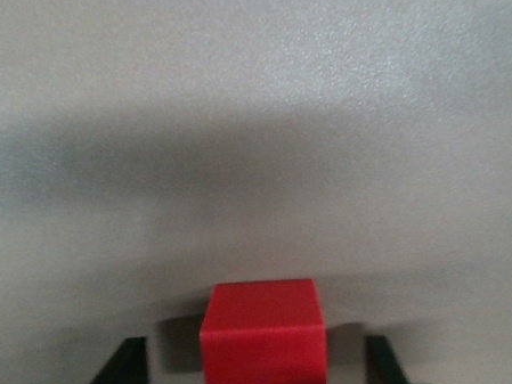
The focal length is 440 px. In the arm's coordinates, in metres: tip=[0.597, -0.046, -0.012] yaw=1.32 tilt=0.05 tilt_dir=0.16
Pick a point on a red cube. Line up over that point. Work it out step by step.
Red cube: at (263, 356)
Going straight down, the gripper lands at: (256, 350)
Error right in the picture ~ 0.004 m
Error up in the picture ~ 0.020 m
Picture right, in the arm's axes = (cos(yaw), sin(yaw)) = (cos(1.32), sin(1.32)) = (0.248, 0.969)
Picture up, in the arm's axes = (-sin(yaw), cos(yaw)) = (-0.969, 0.248)
Move = error right * picture right + error up * picture up = 0.004 * (0.248, 0.969) + 0.020 * (-0.969, 0.248) = (-0.018, 0.009) m
Goal = tip + move = (0.597, -0.046) + (-0.018, 0.009) = (0.579, -0.037) m
Distance to move = sqrt((-0.018)**2 + 0.009**2) = 0.02012 m
Lined up before the move (within 0.02 m)? 0.02012 >= 0.02, so no
